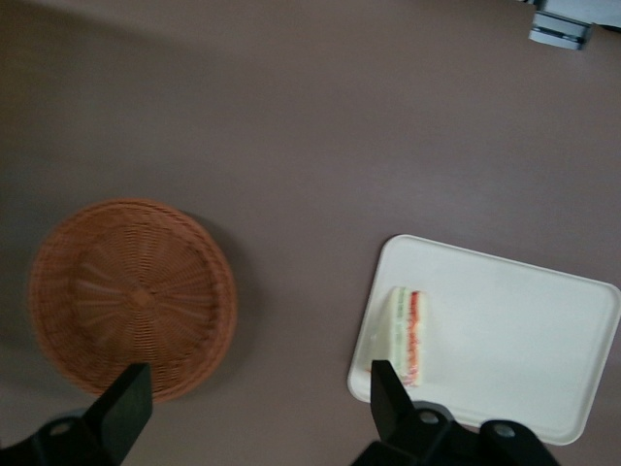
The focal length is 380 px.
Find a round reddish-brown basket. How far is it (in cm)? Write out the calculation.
Position in the image: (132, 296)
Edge pixels: (28, 286), (237, 311)
Span in the image = √((237 - 28)² + (311 - 286)²) = 210 px
Actual span ≈ 29.2 cm
Depth = focal length · actual span / span in the image = 380 · 29.2 / 210 = 52.8 cm
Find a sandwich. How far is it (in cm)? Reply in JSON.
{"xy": [408, 335], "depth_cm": 56.8}
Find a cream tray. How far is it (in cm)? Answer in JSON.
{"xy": [515, 339], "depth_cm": 57.3}
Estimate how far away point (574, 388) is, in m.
0.578
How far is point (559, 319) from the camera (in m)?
0.571
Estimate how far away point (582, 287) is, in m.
0.567
